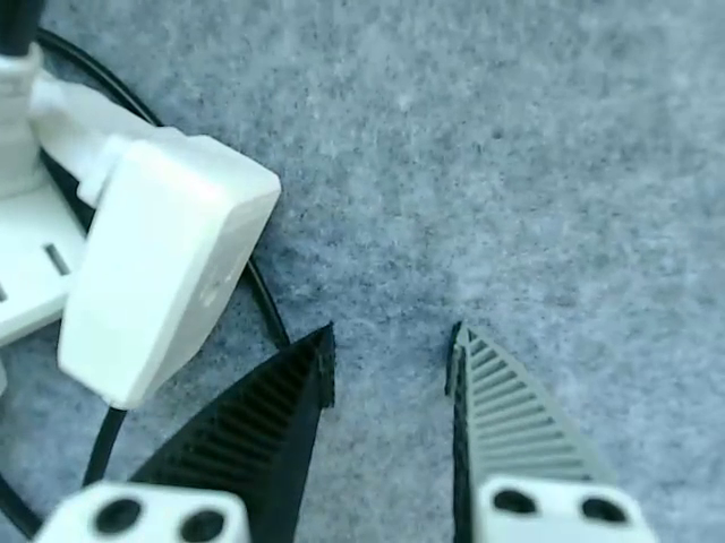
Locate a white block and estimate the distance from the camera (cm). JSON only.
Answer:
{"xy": [160, 266], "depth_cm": 9.4}

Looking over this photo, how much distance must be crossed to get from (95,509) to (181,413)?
0.074 metres

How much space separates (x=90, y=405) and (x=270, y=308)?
0.211ft

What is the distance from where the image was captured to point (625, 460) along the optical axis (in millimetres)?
134

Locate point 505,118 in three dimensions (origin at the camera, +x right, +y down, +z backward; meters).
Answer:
(0.032, -0.035, -0.116)

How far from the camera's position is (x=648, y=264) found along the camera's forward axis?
121 mm

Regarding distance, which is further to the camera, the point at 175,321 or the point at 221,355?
the point at 221,355

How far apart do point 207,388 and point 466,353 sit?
0.245ft

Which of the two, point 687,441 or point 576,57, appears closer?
point 576,57

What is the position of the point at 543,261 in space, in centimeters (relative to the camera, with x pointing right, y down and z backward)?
(4.3, -0.2, -12.3)

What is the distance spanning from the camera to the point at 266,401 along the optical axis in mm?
101

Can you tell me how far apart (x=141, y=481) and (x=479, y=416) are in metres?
0.057

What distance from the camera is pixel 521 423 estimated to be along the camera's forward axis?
0.089 m

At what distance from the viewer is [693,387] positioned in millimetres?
127

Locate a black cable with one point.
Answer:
[269, 311]

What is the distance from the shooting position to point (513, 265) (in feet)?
0.408

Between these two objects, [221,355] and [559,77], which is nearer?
[559,77]

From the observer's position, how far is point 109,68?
0.393ft

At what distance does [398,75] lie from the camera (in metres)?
0.115
